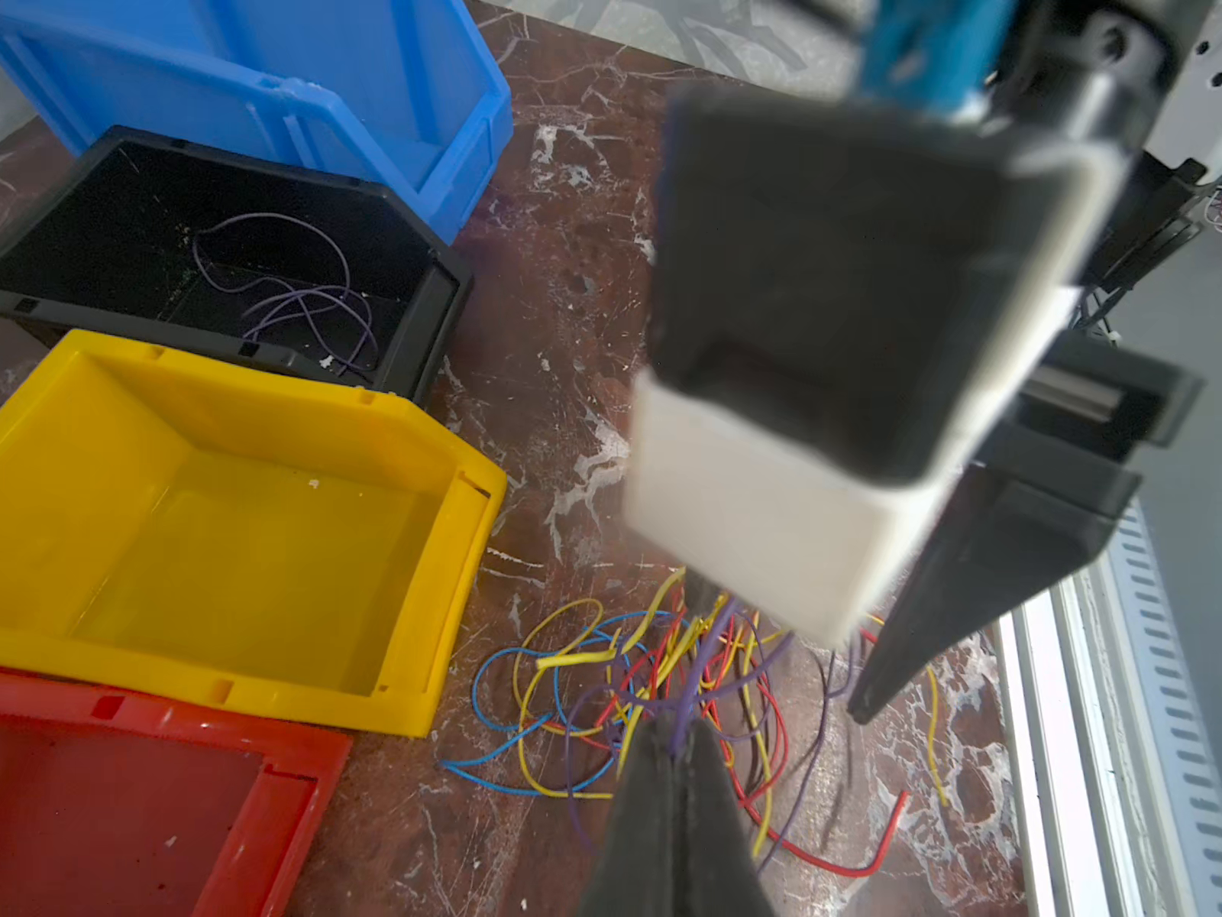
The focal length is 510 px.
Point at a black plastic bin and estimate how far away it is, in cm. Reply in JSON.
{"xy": [93, 265], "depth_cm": 26.4}
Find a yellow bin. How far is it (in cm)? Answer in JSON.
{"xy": [215, 533], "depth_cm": 26.2}
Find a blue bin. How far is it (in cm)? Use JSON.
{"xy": [368, 90], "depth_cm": 39.8}
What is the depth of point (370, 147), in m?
0.279
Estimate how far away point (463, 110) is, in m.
0.393
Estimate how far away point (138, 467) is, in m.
0.250
